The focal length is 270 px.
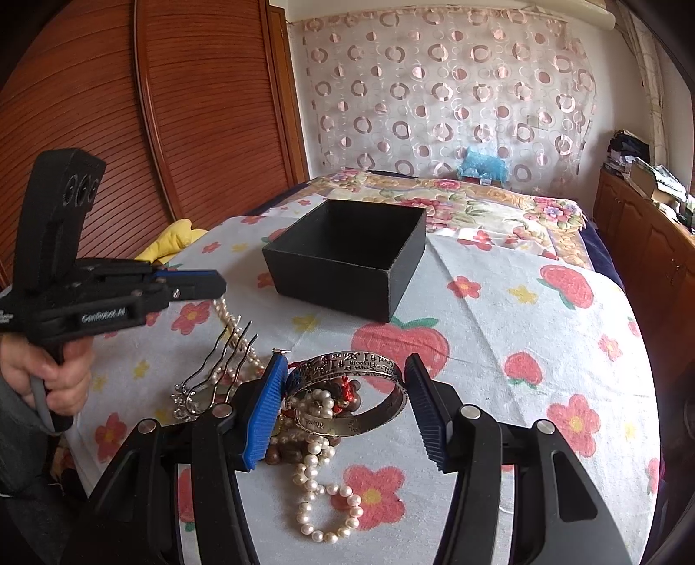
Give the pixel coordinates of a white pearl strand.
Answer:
(226, 315)

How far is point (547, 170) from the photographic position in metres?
1.365

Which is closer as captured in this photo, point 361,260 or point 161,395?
point 161,395

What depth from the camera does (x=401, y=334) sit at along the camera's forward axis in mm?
219

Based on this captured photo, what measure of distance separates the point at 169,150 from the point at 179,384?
0.897 metres

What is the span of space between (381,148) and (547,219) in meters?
1.432

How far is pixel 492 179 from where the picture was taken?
4.998ft

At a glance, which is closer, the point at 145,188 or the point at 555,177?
the point at 145,188

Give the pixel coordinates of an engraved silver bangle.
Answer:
(347, 391)

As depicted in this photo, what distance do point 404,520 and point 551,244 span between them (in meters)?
1.035

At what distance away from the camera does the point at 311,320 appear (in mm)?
244

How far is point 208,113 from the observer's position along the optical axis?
2.543 ft

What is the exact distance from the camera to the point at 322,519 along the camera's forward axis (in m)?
0.114

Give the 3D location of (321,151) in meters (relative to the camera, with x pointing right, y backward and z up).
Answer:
(-0.221, -2.124, 1.243)

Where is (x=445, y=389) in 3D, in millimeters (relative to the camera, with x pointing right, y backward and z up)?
(36, -87, -35)

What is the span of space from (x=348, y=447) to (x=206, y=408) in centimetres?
11.8

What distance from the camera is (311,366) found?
0.105 meters

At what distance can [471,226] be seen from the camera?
917 millimetres

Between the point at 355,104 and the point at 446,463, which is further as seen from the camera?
the point at 355,104
